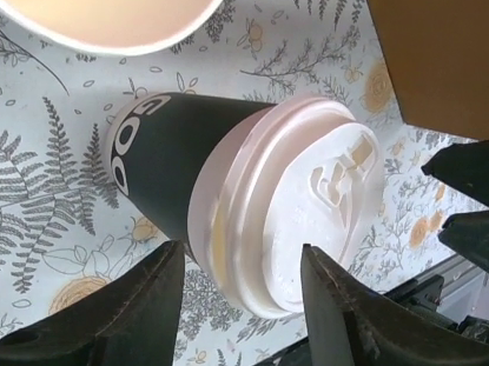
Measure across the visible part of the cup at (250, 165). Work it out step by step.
Physical size ≈ 11.1 cm
Opposite edges: (181, 94), (348, 265)
Size in the image = √((348 - 181)² + (265 - 94)²) = 239 px
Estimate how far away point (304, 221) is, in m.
0.167
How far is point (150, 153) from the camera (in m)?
0.200
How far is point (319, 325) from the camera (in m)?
0.109
